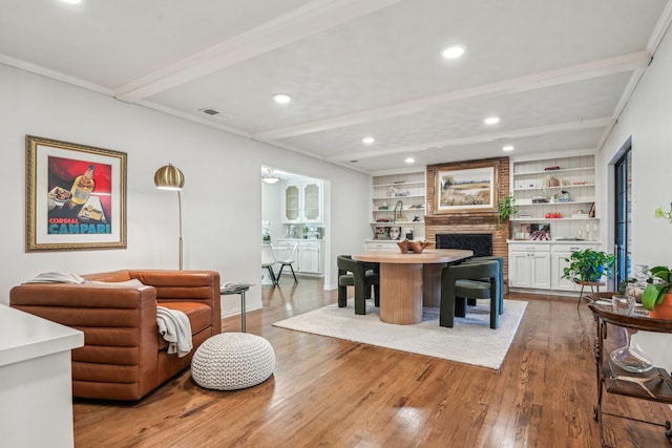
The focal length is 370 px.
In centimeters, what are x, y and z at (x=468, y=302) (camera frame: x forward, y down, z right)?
(520, 112, 189)

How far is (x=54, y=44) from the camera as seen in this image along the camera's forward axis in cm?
267

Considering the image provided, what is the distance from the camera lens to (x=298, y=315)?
15.4 ft

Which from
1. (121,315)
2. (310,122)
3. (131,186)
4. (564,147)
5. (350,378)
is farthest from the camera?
(564,147)

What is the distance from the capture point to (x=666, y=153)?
2496 millimetres

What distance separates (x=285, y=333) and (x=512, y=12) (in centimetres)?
339

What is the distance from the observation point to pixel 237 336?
274 centimetres

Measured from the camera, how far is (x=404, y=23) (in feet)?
7.86

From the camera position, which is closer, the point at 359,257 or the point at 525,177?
the point at 359,257

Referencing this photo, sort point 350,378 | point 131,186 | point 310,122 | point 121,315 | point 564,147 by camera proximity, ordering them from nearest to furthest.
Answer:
point 121,315 < point 350,378 < point 131,186 < point 310,122 < point 564,147

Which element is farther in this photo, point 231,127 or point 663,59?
point 231,127

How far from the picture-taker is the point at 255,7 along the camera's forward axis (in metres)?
2.24

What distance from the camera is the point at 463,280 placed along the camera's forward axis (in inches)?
169

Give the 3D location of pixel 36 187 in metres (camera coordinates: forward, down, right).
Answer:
(3.03, -0.30, -2.48)

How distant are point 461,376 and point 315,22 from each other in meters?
2.69

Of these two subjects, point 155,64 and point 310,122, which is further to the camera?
point 310,122

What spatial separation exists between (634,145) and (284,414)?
12.5 feet

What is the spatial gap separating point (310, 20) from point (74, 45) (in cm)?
181

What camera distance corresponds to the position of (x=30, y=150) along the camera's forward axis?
298 centimetres

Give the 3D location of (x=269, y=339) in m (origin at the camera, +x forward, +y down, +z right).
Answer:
(3.68, 1.16, -0.67)

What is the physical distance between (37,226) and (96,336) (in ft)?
4.53

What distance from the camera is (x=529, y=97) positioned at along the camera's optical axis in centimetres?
371

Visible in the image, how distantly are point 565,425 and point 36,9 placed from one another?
4.00m
